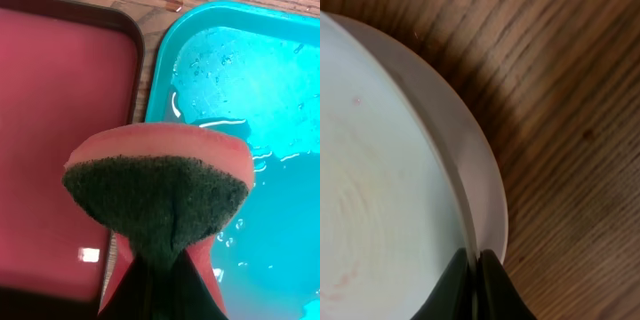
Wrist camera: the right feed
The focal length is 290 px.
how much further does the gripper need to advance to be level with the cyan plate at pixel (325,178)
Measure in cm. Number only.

4.9

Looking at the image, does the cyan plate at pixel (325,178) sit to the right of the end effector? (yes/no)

no

